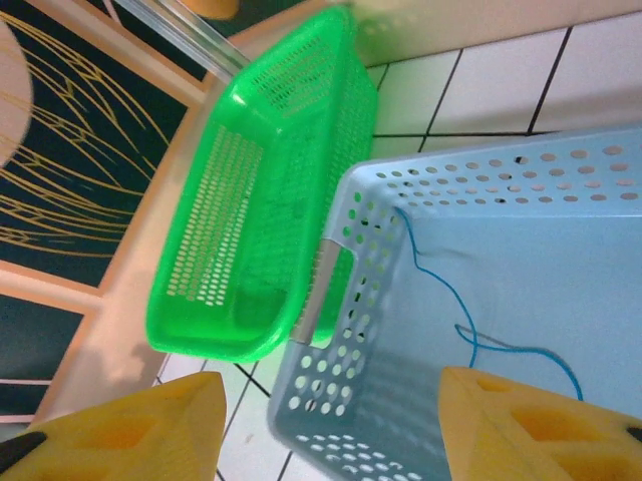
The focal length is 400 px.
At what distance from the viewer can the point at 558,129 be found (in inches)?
11.56

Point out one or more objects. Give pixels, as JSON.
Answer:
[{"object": "single thin blue wire", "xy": [471, 325]}]

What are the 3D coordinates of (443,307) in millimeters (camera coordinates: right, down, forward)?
(94, 48, 303)

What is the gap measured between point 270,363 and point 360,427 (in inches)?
5.53

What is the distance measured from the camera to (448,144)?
1.189 ft

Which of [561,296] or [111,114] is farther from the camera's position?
[111,114]

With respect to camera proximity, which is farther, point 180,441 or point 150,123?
point 150,123

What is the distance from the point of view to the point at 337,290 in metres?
0.309

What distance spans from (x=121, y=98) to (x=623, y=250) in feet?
1.978

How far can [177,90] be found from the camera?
0.599 meters

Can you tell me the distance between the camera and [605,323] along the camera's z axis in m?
0.228

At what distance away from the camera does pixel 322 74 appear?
0.486 metres

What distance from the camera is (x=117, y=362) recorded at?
625 mm

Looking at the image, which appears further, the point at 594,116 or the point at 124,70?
the point at 124,70

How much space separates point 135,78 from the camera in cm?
56.4

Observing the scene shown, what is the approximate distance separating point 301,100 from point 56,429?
1.708 ft

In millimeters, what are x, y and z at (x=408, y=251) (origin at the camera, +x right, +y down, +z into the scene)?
(77, 6, 345)

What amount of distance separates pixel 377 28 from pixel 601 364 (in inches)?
14.71
